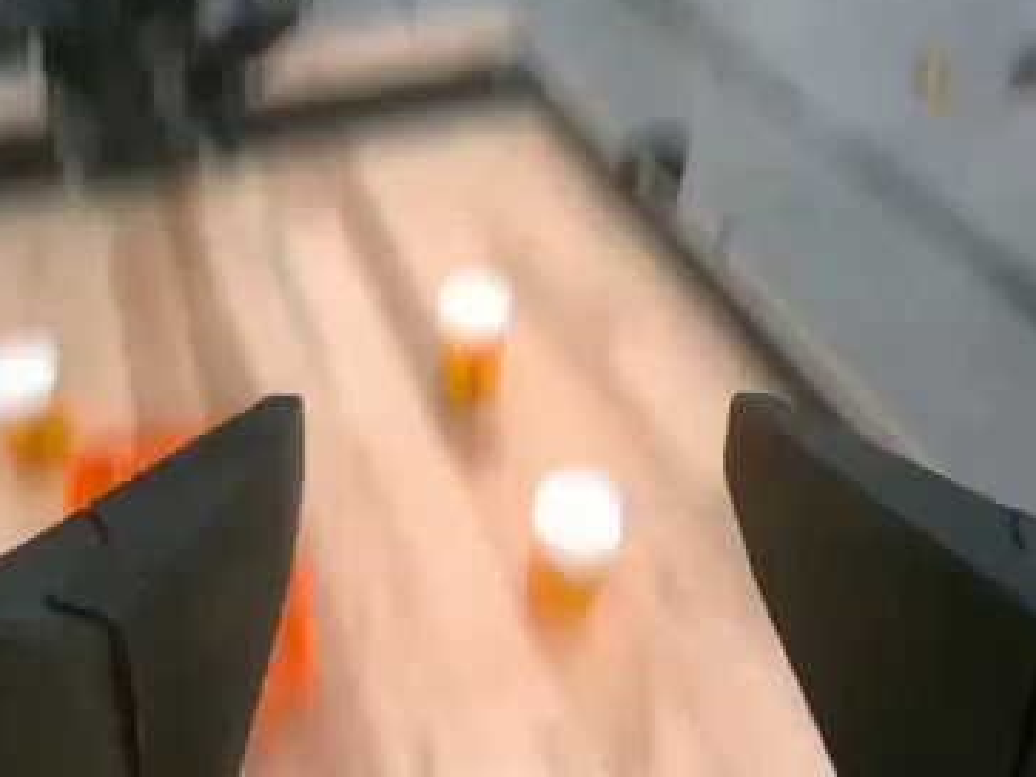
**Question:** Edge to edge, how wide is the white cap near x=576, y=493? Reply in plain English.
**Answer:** From the image, the width of the white cap near x=576, y=493 is estimated at 0.043 metres.

